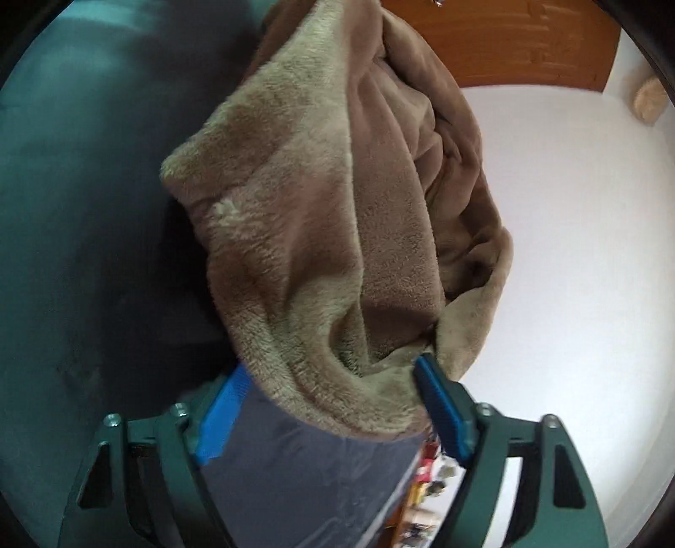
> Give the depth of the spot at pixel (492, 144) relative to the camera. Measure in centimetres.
It's about 115.3 centimetres away.
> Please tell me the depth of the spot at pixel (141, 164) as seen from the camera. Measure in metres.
I'd say 0.078 metres.
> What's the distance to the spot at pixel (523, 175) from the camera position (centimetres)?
108.5 centimetres or so.
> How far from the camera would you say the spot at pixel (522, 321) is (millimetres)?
Roughly 1154 millimetres from the viewpoint.
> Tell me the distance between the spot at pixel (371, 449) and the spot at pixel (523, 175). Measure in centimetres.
My estimate is 156.8 centimetres.
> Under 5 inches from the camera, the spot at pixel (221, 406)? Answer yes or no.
Yes
